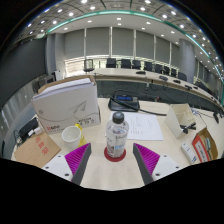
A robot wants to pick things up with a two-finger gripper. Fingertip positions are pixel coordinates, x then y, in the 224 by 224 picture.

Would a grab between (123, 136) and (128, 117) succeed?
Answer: No

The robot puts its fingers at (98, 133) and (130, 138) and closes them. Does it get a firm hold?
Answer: No

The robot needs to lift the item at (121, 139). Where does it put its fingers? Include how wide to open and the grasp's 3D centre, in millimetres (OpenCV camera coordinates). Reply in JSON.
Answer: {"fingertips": [[102, 123], [131, 127]], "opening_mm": 80, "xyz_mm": [11, 38, 230]}

